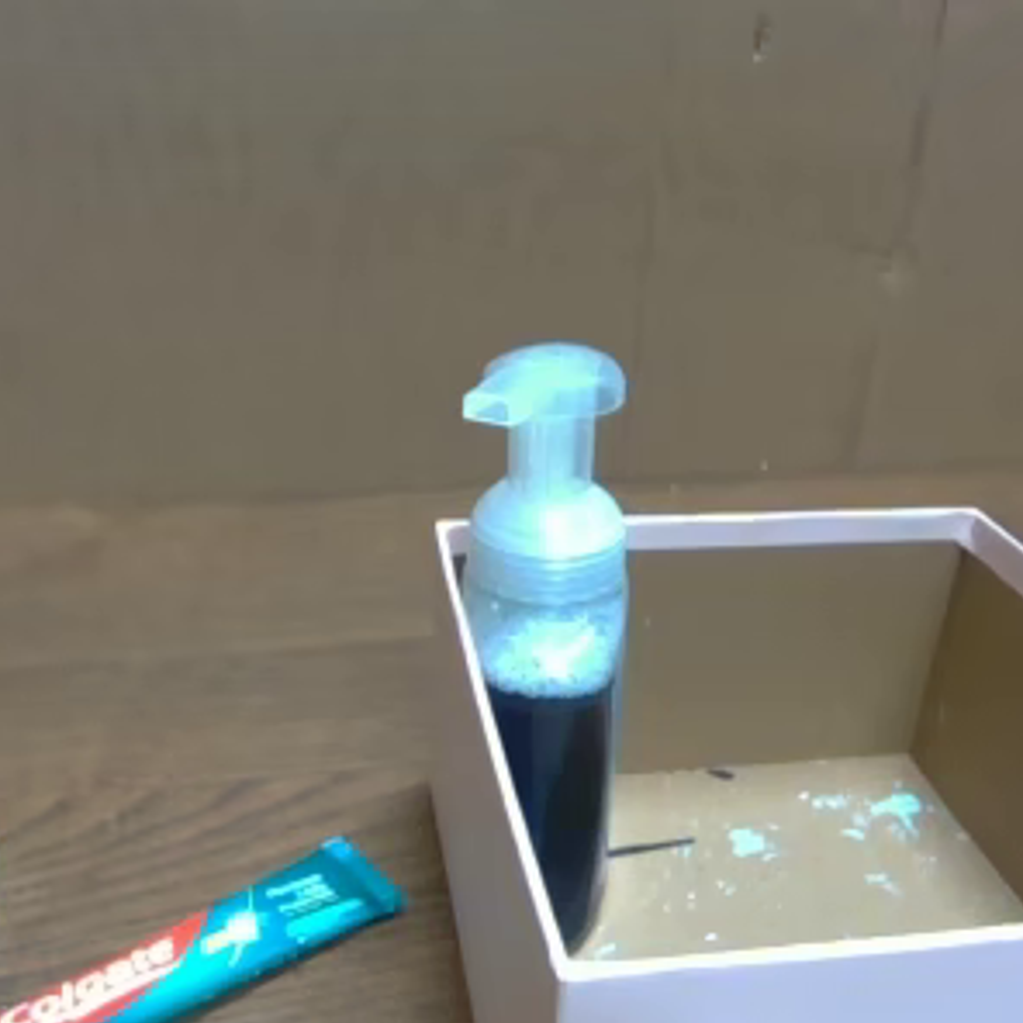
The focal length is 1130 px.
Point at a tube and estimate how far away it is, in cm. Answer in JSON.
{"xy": [188, 979], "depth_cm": 29.7}
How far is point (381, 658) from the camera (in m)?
0.47
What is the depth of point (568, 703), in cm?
28.7
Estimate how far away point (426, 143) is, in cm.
53.7
